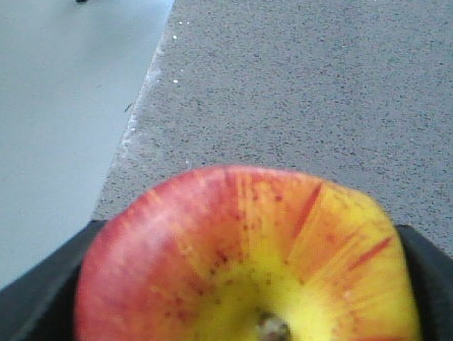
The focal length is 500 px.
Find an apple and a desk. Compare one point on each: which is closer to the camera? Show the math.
Apple: at (250, 282), depth ≈ 8.9 cm
Desk: at (387, 59), depth ≈ 67.3 cm
Depths: 8.9 < 67.3
Answer: apple
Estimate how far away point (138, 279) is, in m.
0.086
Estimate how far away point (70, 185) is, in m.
1.553
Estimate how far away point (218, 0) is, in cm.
75.2
